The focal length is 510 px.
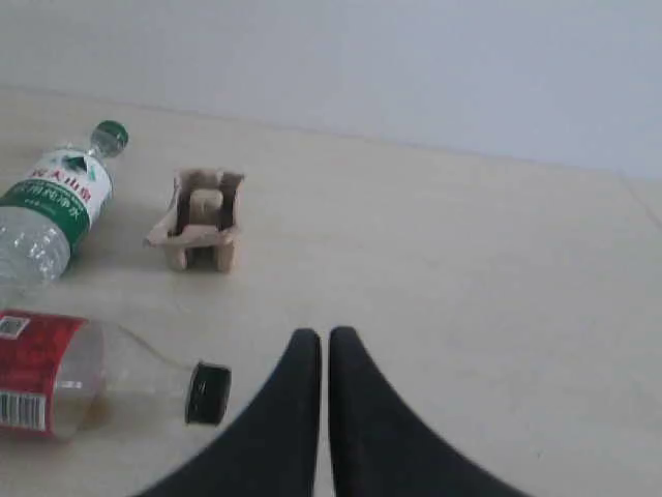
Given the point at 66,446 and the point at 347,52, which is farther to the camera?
the point at 347,52

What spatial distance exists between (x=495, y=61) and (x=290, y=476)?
62.2cm

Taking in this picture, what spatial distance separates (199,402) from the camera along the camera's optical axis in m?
0.28

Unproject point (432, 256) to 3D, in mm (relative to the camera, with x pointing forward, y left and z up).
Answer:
(477, -97, -27)

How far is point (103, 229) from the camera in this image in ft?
1.45

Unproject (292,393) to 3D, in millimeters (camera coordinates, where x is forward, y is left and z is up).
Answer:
(86, 6, -28)

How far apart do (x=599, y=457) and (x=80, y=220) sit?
1.304 ft

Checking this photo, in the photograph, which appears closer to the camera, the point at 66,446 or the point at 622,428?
the point at 66,446

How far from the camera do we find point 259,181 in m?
0.55

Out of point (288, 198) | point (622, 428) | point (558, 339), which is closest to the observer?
point (622, 428)

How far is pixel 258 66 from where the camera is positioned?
2.081 feet

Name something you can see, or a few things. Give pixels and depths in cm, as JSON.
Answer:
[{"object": "green-capped bottle", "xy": [58, 202], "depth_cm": 37.8}]

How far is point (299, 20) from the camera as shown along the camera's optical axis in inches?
23.56

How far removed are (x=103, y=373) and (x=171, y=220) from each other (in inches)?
5.42

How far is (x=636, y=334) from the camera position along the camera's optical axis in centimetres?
42.3

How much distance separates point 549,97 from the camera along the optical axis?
0.63m

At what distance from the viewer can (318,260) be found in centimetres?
44.8

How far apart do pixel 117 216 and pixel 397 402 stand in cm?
42.7
